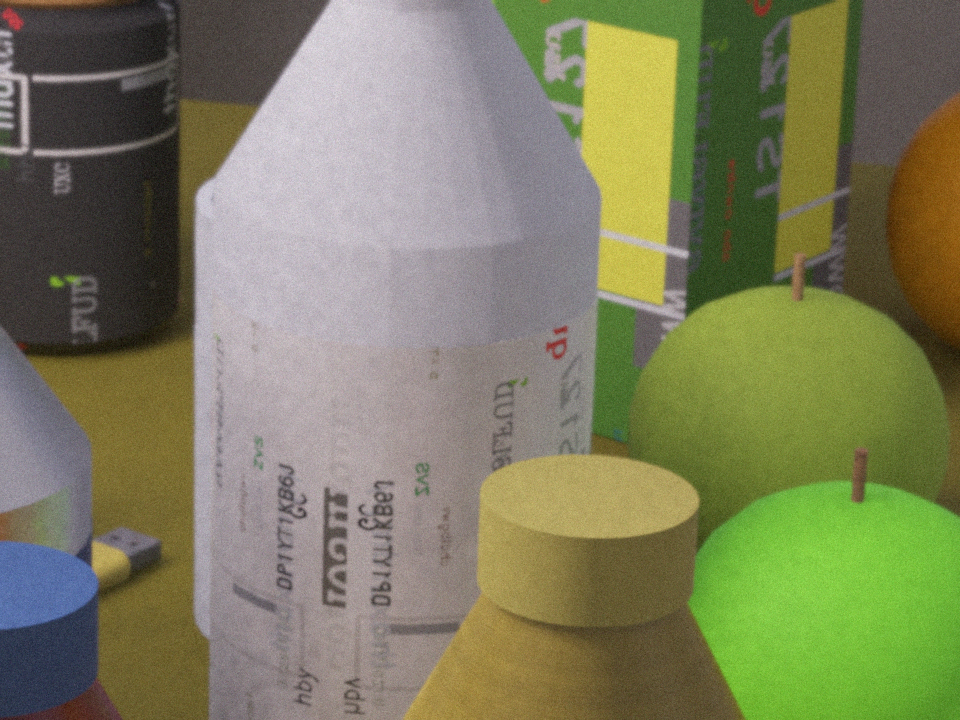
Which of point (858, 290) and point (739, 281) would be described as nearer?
point (739, 281)

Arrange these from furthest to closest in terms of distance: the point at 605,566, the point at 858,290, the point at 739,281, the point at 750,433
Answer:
1. the point at 858,290
2. the point at 739,281
3. the point at 750,433
4. the point at 605,566

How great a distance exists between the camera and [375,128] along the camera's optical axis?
57.0 centimetres

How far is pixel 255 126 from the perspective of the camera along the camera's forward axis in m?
0.589

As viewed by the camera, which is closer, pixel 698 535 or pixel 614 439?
pixel 698 535

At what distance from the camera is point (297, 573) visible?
590 millimetres

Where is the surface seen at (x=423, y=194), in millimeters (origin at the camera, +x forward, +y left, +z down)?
(567, 9, -28)

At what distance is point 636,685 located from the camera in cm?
45.5

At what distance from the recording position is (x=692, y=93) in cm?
78.3

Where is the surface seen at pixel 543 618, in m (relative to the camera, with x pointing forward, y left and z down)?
(0.454, -0.009, 0.035)

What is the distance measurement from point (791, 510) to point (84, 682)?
0.658 ft

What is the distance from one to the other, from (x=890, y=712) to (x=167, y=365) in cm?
30.7

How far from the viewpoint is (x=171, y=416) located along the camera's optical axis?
83.1cm

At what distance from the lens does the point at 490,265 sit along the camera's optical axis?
22.43 inches

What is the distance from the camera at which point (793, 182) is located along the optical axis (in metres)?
0.827

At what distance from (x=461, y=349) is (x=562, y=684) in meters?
0.128

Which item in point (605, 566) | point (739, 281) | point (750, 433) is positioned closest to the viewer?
point (605, 566)

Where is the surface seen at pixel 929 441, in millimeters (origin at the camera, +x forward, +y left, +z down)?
(720, -96, 17)

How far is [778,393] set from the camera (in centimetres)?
70.8

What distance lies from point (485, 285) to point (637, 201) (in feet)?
0.770

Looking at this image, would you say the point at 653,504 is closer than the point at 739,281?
Yes

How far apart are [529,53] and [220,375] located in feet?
0.767
